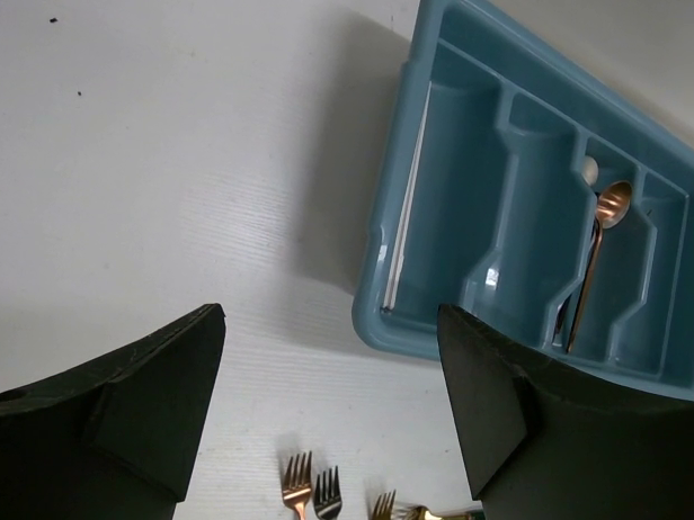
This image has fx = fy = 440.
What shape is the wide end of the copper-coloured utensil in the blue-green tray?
Oval
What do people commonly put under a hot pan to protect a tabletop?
A trivet
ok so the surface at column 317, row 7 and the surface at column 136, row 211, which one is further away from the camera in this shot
The surface at column 317, row 7.
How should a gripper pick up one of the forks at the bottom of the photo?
Grip it gently by the handle, keeping clear of the tines.
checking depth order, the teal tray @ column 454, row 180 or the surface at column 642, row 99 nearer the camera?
The teal tray @ column 454, row 180.
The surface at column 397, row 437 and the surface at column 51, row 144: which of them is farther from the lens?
The surface at column 397, row 437.
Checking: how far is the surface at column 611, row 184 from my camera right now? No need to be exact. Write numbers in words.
Fifty-one centimetres.
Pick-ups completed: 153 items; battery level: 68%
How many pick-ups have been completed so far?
153 items
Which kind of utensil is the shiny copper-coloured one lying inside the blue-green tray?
Spoon
